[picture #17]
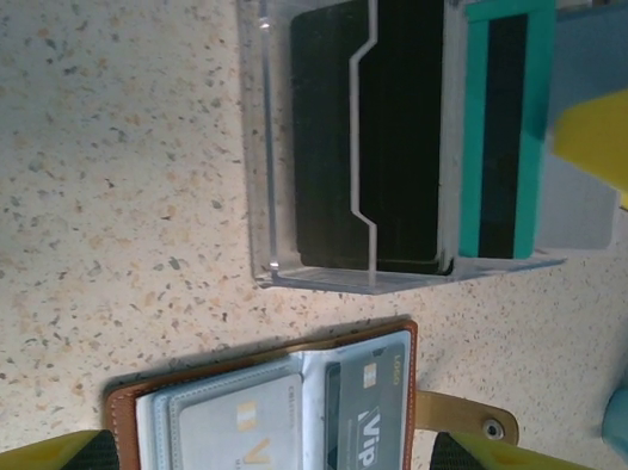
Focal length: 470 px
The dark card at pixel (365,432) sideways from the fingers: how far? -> 1.7 inches to the right.
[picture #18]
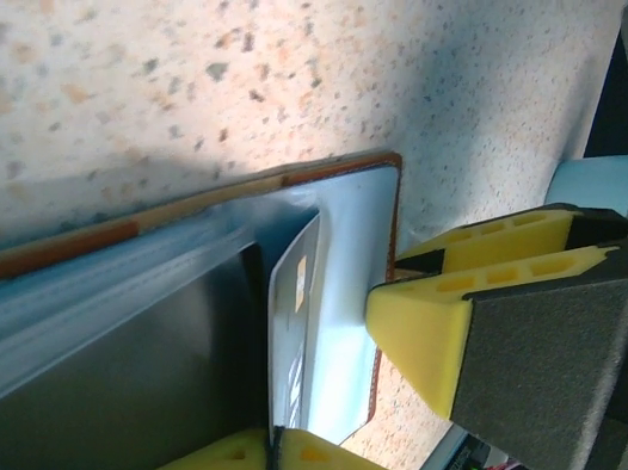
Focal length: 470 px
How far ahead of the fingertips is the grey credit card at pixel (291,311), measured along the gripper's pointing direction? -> About 1.1 inches along the axis.
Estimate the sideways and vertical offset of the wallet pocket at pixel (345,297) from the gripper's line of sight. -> The offset is 0.8 inches to the right and 0.2 inches up.
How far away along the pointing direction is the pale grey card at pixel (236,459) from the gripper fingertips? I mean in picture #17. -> 2.3 inches or so.
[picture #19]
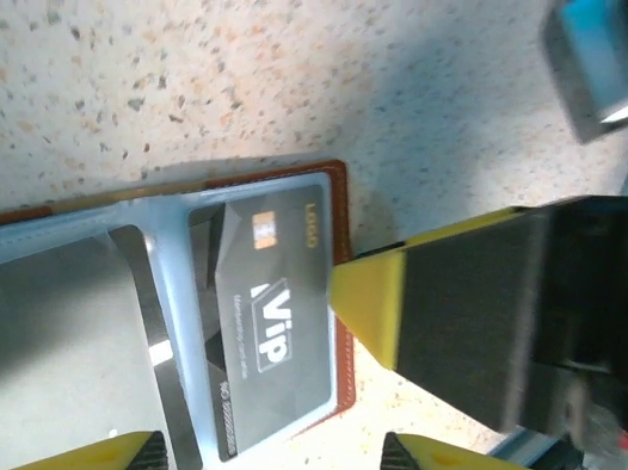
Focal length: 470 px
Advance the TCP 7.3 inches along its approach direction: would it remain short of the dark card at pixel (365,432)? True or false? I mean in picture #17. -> false
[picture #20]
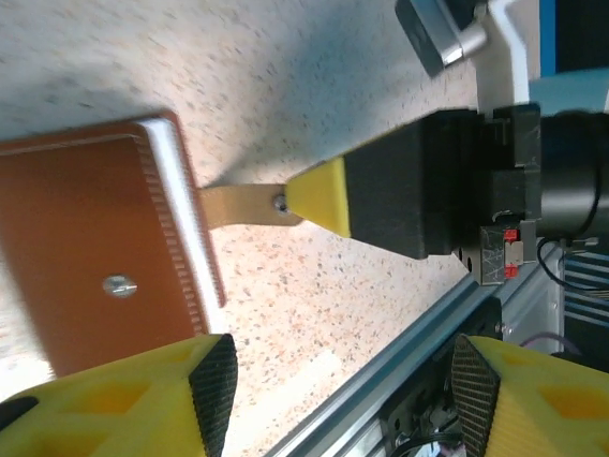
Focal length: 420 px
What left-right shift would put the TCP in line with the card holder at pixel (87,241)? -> Approximately 3.6 inches to the left.
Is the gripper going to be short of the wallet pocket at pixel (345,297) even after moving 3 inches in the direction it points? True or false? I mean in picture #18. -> false
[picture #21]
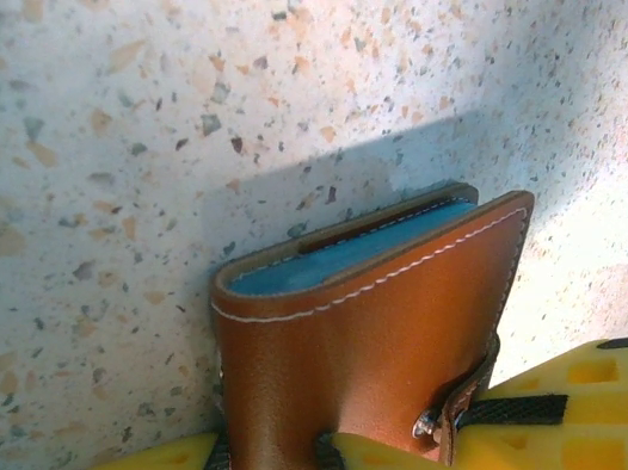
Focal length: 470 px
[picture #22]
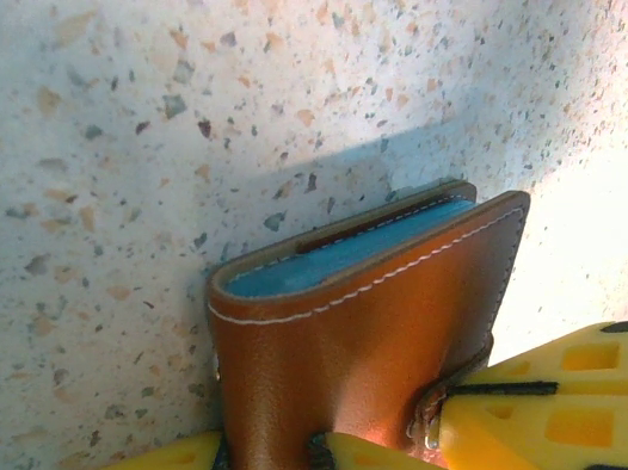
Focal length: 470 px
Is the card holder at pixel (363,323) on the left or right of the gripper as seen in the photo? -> right
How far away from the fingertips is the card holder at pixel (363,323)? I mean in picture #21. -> 1.4 inches in a straight line.
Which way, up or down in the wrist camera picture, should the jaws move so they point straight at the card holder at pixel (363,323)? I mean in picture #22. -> It has to go up to point at the card holder at pixel (363,323).
